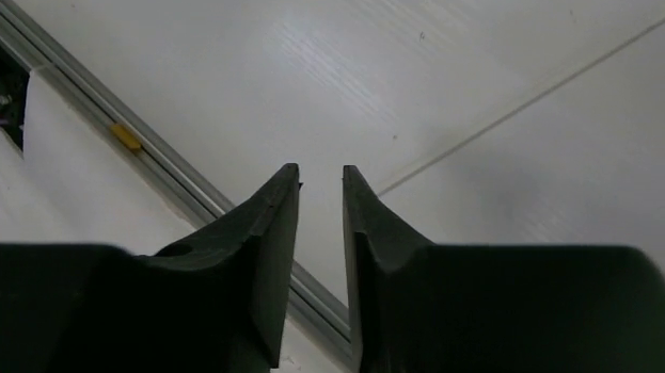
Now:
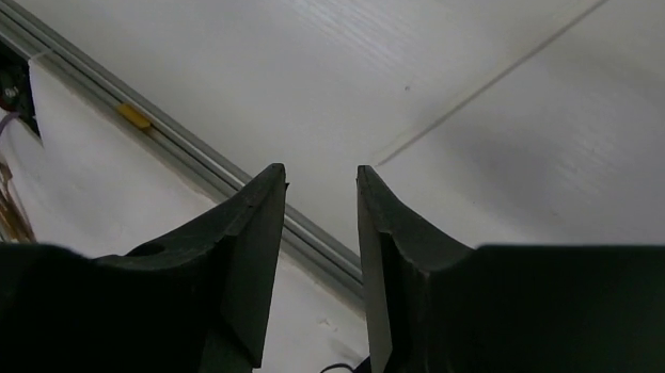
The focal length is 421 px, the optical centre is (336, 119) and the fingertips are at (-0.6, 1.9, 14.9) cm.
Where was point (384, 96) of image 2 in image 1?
[374, 142]
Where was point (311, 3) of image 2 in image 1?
[317, 53]
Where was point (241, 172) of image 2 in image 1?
[225, 200]
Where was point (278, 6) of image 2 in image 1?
[285, 52]
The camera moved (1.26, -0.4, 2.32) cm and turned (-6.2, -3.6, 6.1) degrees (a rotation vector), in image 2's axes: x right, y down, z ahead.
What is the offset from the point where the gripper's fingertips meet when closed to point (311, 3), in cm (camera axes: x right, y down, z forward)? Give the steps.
In image 1: (317, 53)
Lens distortion: small
Without the rotation = (317, 53) rotated by (6.2, 3.6, -6.1) degrees = (334, 7)
Parallax in x = 334 − 311 = 23 px
Pixels from centre = 334 − 336 = -2 px
Depth = (focal length × move right − pixels from centre × move ahead) ÷ parallax = (421 × 1.26 − (-2) × 2.32) ÷ 23 = (530.46 − (-4.64)) ÷ 23 = 535.1 ÷ 23 = 23.3 cm
Right of the camera = (x − centre x) × depth ÷ focal length = (311 − 336) × 23.3 ÷ 421 = -1.4 cm
Down from the camera = (y − centre y) × depth ÷ focal length = (3 − 119) × 23.3 ÷ 421 = -6.4 cm
From the fingertips = (right, down, depth) − fingertips = (-1.4, -6.4, 23.3) − (-0.6, 1.9, 14.9) = (-0.8, -8.3, 8.4) cm
If I closed now, would that point be between the fingertips? no
